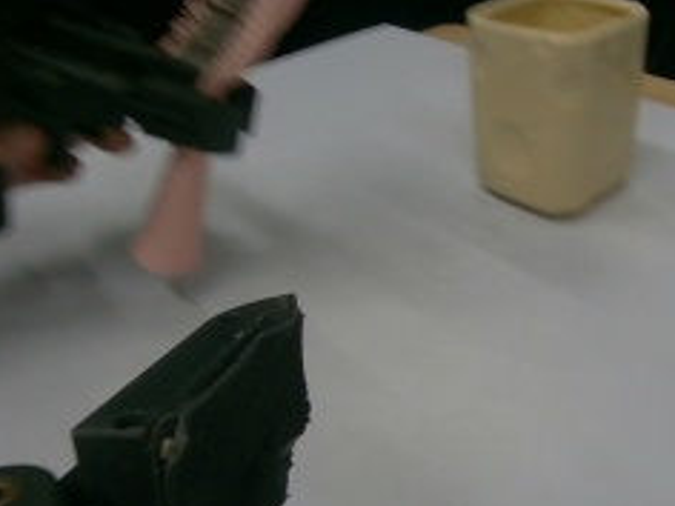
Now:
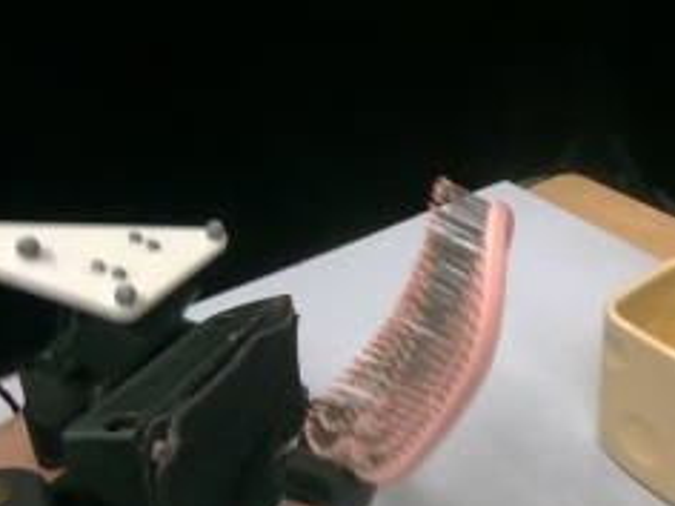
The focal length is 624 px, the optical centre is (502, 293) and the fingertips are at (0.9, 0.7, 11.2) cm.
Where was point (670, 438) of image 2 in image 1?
[536, 133]
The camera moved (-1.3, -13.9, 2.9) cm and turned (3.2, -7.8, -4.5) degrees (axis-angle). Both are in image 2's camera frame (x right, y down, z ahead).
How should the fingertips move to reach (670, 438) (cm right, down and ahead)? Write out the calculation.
Same point in image 1: (536, 133)
Lens distortion: small
With the camera's turn undone = (536, 133) rotated by (-3.2, 7.8, 4.5) degrees = (633, 174)
Disparity in y = 174 − 438 = -264 px
Pixels from centre = 174 − 293 = -119 px
Depth = (focal length × move down − pixels from centre × move ahead) ÷ disparity = (624 × (-13.9) − (-119) × 2.9) ÷ (-264) = (-8673.6 − (-345.1)) ÷ (-264) = -8328.5 ÷ (-264) = 31.5 cm
Right of the camera = (x − centre x) × depth ÷ focal length = (670 − 502) × 31.5 ÷ 624 = 8.5 cm
Down from the camera = (y − centre y) × depth ÷ focal length = (438 − 293) × 31.5 ÷ 624 = 7.3 cm
From the fingertips = (right, down, depth) − fingertips = (8.5, 7.3, 31.5) − (0.9, 0.7, 11.2) = (7.6, 6.6, 20.3) cm
Between the fingers? no
